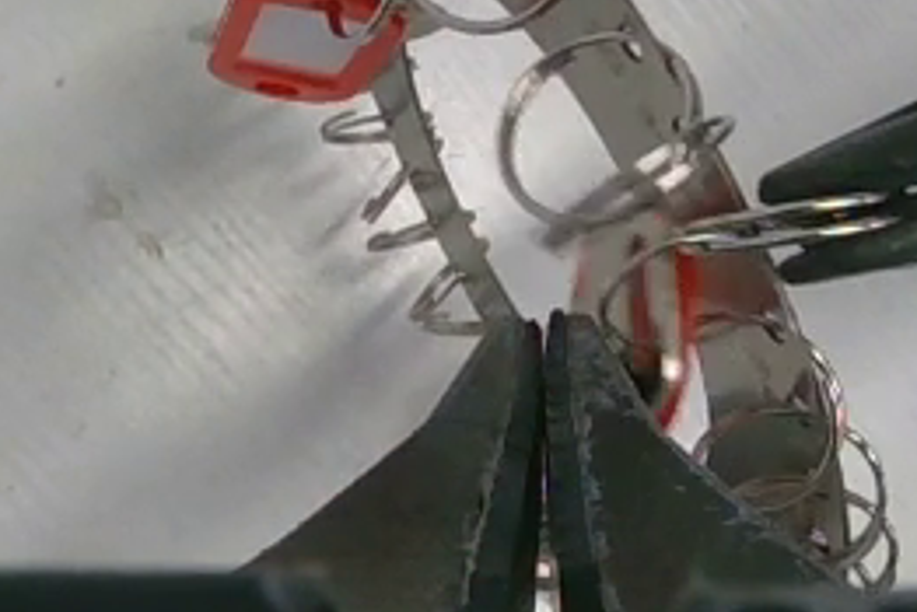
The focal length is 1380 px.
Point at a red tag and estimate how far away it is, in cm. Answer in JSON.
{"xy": [295, 36], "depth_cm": 17.1}
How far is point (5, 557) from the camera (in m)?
0.280
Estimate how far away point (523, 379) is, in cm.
11.9
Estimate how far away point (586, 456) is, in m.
0.100
